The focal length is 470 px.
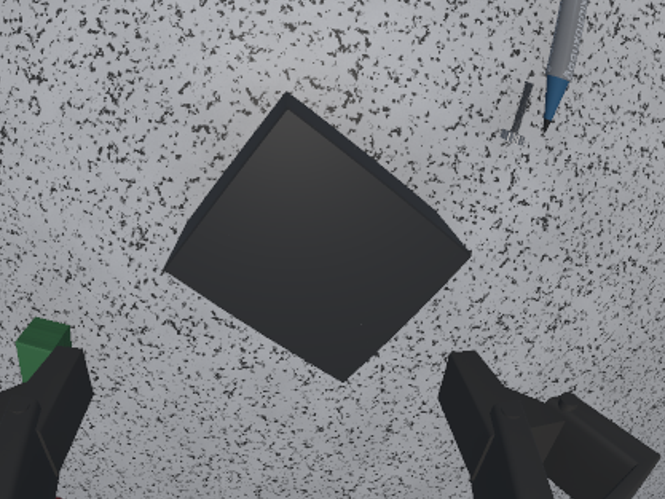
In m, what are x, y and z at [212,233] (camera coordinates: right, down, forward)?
(-0.044, -0.006, 0.166)

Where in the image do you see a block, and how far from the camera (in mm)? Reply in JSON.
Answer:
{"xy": [40, 343], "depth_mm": 216}

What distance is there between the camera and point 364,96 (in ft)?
0.661

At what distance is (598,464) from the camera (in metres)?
0.081

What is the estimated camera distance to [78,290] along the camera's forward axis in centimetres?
23.0

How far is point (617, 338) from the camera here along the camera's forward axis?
285 mm

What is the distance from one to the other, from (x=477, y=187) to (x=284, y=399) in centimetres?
16.3

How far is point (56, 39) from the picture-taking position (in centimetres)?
17.3

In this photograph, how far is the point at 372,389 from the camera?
27.5cm

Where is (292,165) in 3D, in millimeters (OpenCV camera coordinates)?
(-14, -29, 158)

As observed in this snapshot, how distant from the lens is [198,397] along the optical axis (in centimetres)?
26.7

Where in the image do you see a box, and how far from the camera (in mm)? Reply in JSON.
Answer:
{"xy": [314, 243], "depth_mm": 172}

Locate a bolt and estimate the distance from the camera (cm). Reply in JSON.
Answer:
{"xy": [519, 117], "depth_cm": 20.5}

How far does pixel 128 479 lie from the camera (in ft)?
0.988
